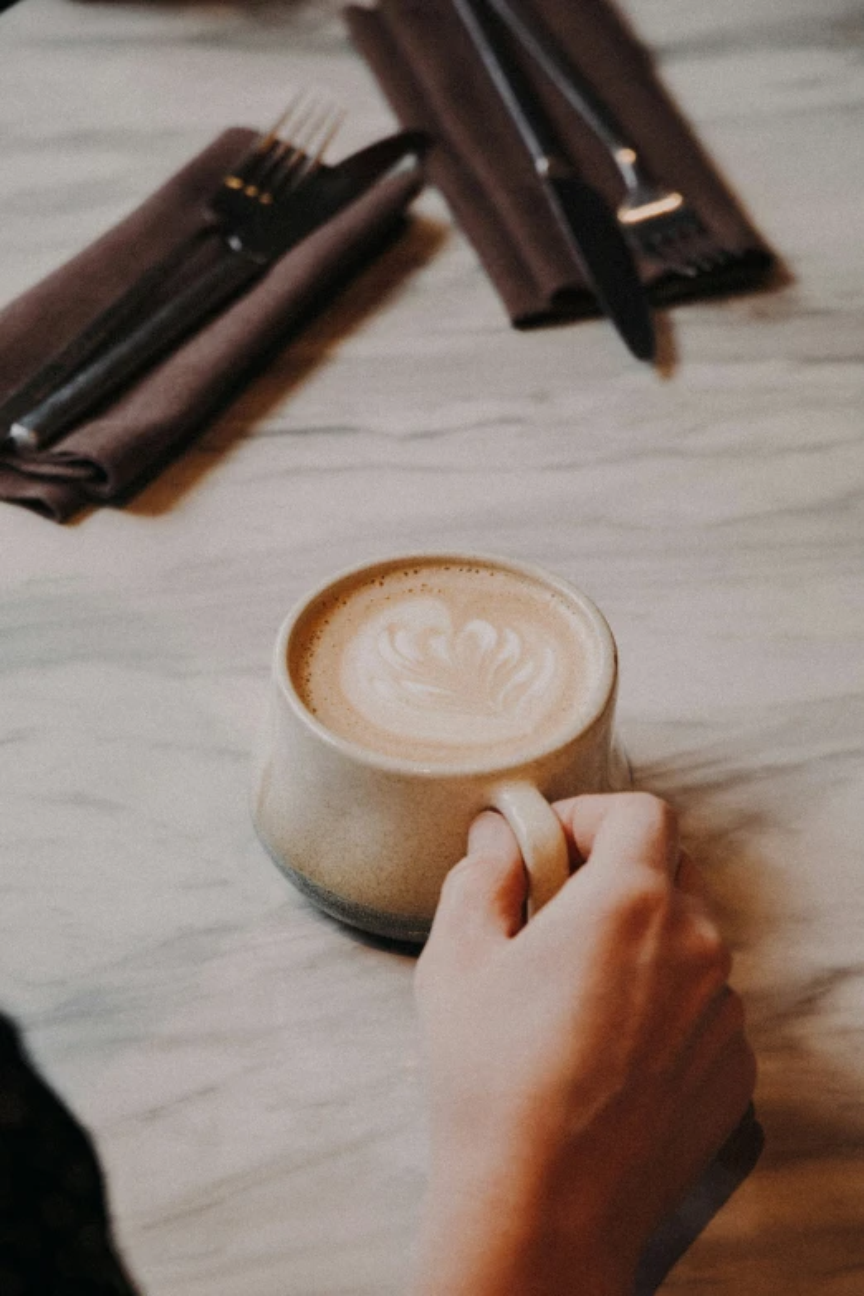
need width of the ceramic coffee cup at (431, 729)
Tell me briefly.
roughly 10.0 cm
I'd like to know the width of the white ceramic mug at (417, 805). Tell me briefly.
I'd put it at 9.5 cm.
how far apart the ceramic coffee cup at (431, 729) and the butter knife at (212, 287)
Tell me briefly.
It comes to 27.7 cm.
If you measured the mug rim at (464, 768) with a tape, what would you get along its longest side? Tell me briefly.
About 8.8 cm.
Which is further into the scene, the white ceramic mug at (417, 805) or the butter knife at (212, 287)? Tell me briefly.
The butter knife is further.
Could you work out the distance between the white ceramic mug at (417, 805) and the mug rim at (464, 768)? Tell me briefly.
About 1.5 cm, straight-line.
